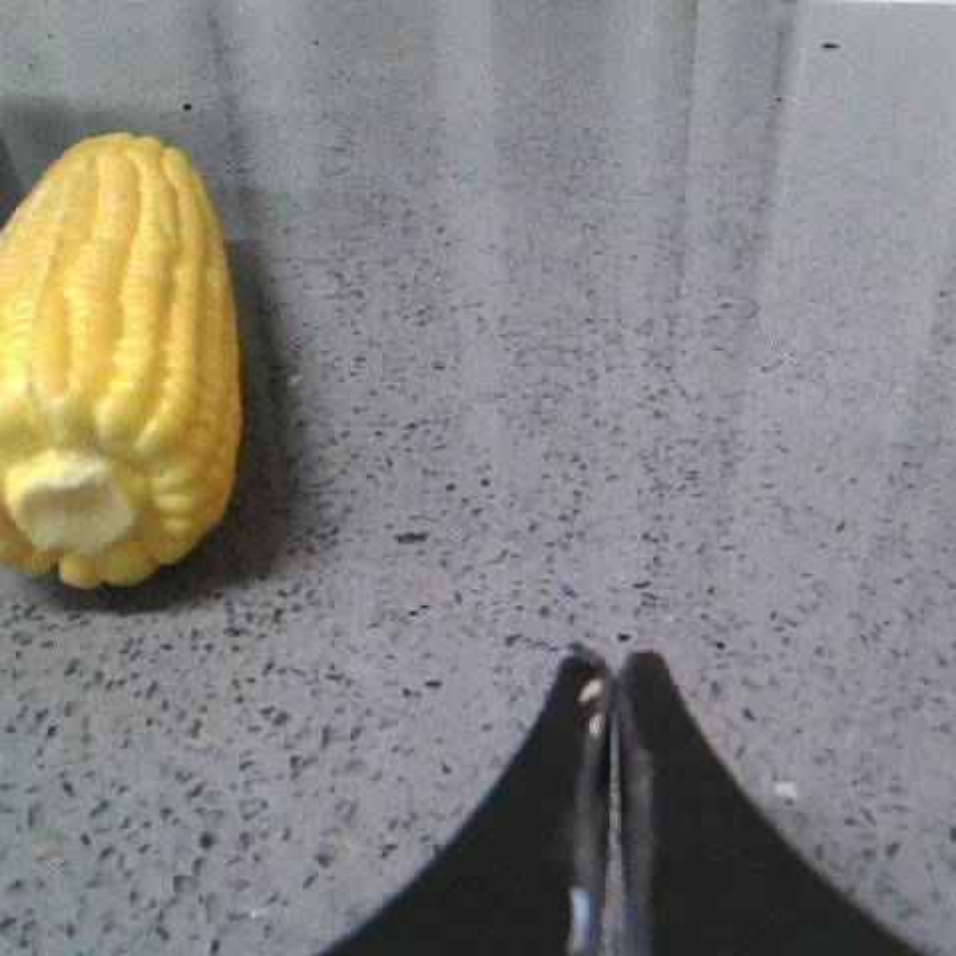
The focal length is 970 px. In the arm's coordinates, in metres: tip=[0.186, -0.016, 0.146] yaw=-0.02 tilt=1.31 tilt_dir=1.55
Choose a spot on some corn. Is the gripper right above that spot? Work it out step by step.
Corn: at (104, 359)
Spot straight below the gripper: (616, 905)
Gap right in the picture ≈ -0.085 m
Gap up in the picture ≈ 0.070 m
Picture right, in the arm's axes = (cos(yaw), sin(yaw)) = (cos(-0.02), sin(-0.02)) = (1.000, -0.020)
Picture up, in the arm's axes = (-sin(yaw), cos(yaw)) = (0.020, 1.000)
Move = gap right × picture right + gap up × picture up = -0.085 × (1.000, -0.020) + 0.070 × (0.020, 1.000) = (-0.084, 0.072) m
New position = tip + move = (0.186, -0.016) + (-0.084, 0.072) = (0.102, 0.056) m
Length of the move = √((-0.084)² + 0.072²) = 0.111 m
Lined up (within 0.02 m)? 0.111 ≥ 0.02, so no
